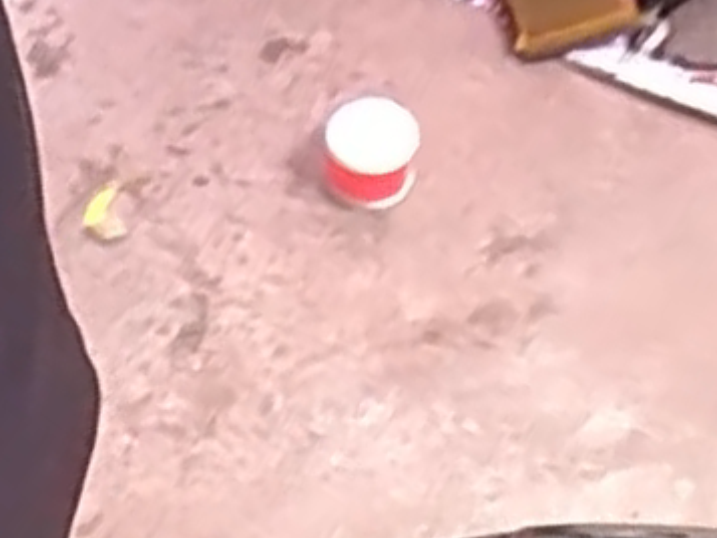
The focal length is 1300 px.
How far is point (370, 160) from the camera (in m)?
1.66
